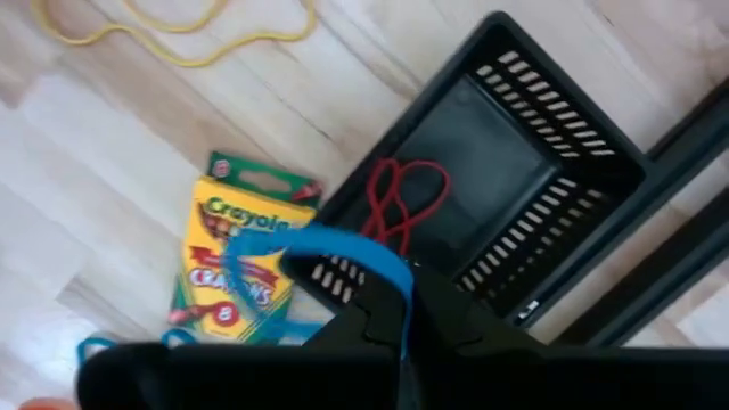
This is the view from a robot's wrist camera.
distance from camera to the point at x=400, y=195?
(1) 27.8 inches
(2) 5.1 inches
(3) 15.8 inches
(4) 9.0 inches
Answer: (4)
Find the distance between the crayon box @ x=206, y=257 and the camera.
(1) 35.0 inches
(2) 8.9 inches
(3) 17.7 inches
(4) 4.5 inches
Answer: (2)
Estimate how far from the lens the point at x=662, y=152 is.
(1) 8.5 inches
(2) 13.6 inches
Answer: (1)
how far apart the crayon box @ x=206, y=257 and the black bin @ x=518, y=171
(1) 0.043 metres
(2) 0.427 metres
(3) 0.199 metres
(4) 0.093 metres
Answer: (3)
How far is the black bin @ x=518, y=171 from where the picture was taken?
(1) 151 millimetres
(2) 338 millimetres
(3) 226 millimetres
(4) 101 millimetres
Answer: (3)
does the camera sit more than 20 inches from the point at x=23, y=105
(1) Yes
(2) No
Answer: (2)
